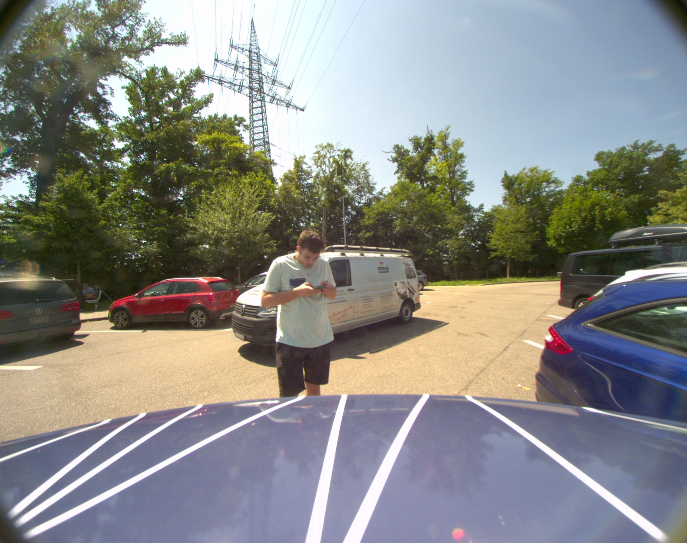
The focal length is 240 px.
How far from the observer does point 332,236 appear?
2735 centimetres

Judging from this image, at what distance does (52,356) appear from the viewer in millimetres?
5302

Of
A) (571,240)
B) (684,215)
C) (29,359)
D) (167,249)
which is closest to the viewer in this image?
(29,359)

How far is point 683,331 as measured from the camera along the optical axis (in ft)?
4.03

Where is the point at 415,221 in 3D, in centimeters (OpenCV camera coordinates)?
(793, -593, 2724)

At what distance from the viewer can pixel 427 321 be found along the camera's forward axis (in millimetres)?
7707

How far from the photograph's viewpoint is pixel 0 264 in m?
17.2

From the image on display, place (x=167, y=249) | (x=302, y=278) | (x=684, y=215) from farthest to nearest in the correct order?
(x=167, y=249) > (x=684, y=215) > (x=302, y=278)

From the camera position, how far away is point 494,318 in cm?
774

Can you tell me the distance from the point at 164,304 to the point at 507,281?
1017 inches

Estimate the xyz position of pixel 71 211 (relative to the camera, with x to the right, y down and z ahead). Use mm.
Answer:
(-13664, -3102, 12048)

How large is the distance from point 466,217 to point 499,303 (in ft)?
87.6

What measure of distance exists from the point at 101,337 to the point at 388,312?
26.5 feet

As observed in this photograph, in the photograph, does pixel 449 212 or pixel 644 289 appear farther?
pixel 449 212

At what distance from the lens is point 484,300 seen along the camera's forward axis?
474 inches

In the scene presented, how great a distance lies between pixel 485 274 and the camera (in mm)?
34661

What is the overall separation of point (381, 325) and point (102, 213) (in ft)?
50.2

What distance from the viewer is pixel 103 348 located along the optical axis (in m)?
5.84

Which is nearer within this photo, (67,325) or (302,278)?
(302,278)

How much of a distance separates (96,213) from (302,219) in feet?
60.1

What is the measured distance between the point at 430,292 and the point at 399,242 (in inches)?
473

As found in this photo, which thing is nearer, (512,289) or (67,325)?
(67,325)

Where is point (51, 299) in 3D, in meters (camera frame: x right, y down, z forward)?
(-6.92, 0.59, 5.68)
